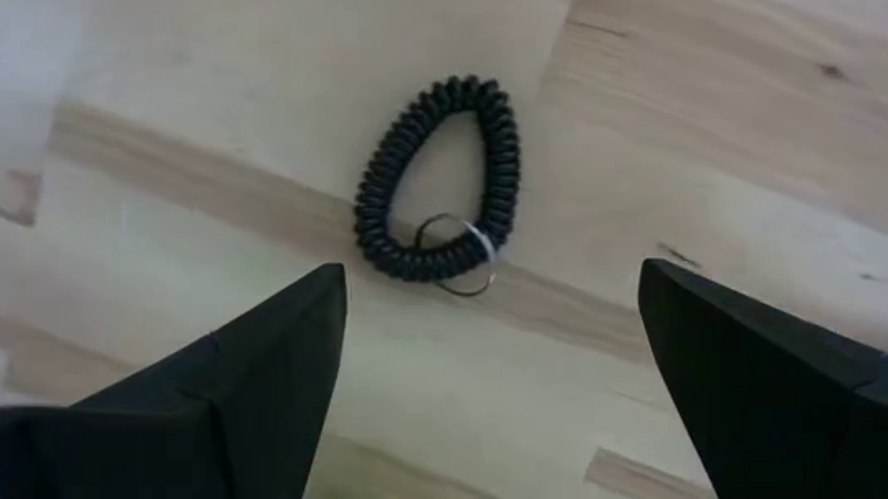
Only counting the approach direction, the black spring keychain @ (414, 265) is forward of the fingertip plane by 36 millimeters.
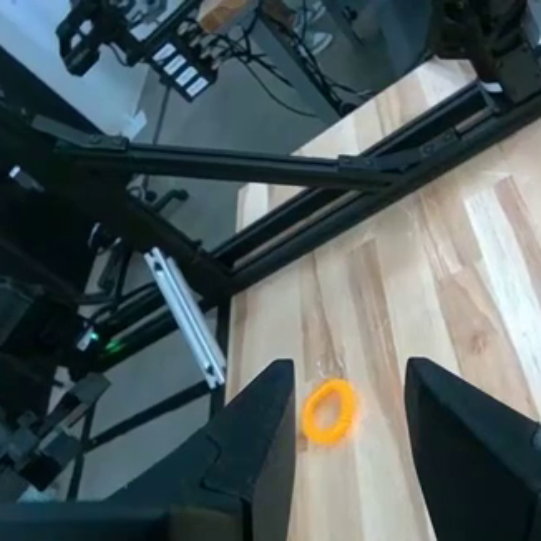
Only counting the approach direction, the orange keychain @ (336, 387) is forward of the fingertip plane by 288 millimeters.
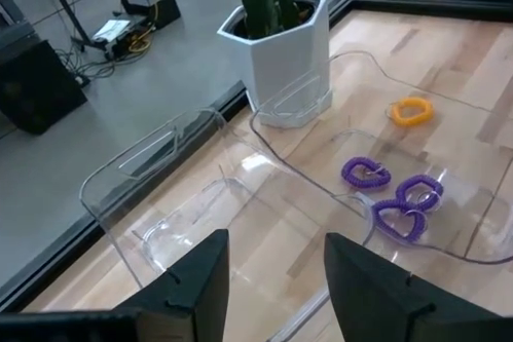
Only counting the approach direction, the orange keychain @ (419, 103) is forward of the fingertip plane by 364 millimeters.
